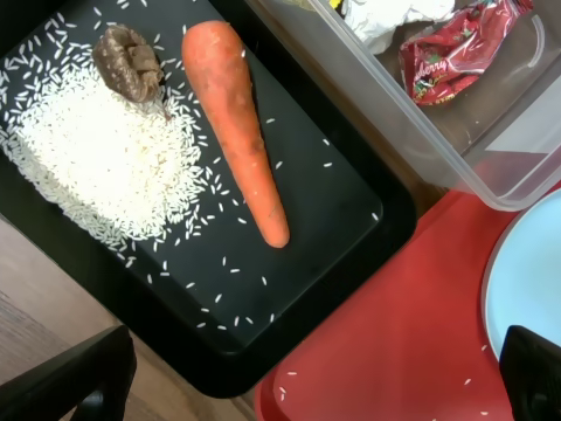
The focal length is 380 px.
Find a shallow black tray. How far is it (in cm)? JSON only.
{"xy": [341, 244], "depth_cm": 28.8}
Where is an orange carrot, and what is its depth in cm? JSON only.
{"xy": [215, 62], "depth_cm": 22.5}
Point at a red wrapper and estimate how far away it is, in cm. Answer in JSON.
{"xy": [445, 56], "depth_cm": 27.2}
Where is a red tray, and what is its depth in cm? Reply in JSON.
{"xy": [394, 363], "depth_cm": 30.4}
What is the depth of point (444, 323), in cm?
30.8
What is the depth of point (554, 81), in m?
0.271
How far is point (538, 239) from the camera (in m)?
0.310
